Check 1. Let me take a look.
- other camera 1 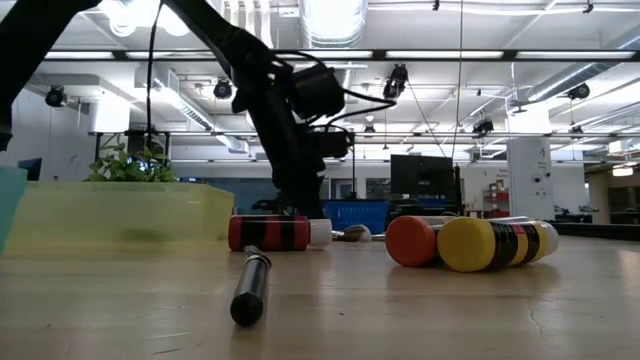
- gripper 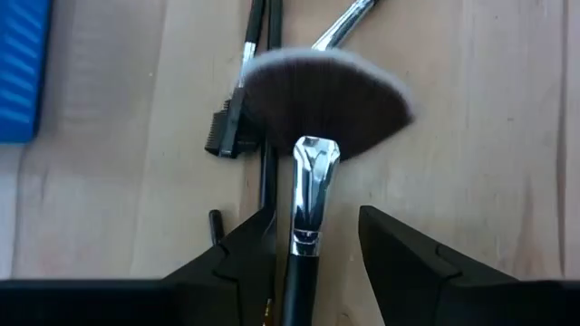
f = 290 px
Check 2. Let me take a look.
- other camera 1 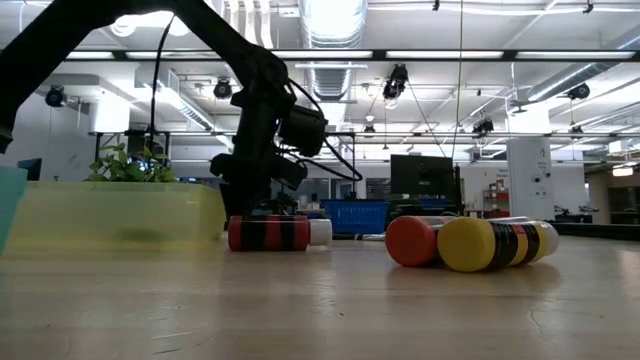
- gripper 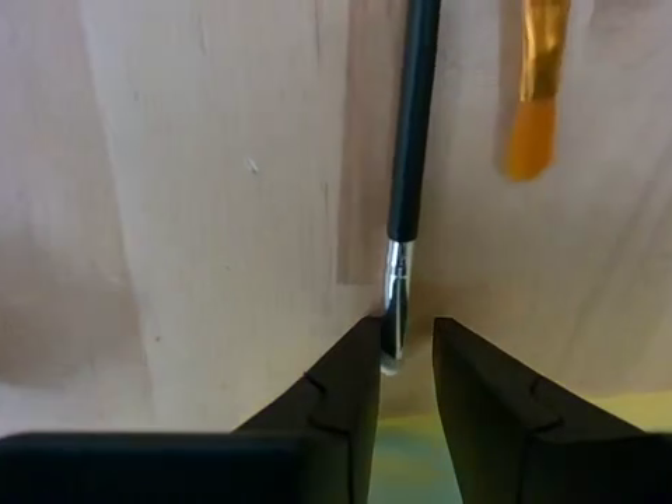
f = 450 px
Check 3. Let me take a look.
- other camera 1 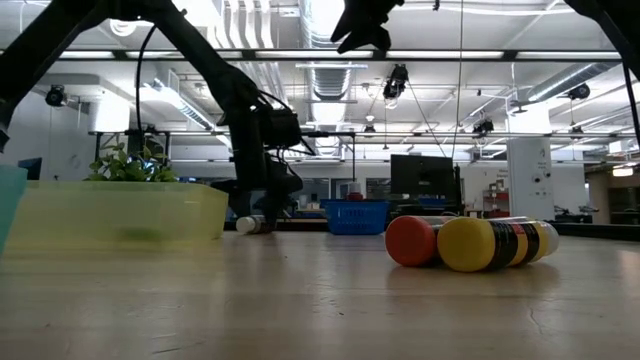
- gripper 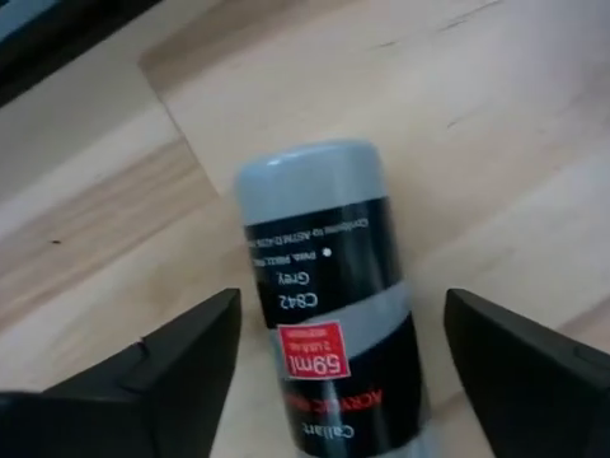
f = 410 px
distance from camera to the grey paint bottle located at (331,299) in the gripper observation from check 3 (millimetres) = 79
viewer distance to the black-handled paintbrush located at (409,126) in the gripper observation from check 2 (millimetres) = 83
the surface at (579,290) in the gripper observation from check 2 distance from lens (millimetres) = 105
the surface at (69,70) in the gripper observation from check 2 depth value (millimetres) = 81
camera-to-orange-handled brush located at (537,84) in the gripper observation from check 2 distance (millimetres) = 82
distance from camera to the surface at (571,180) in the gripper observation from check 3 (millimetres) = 109
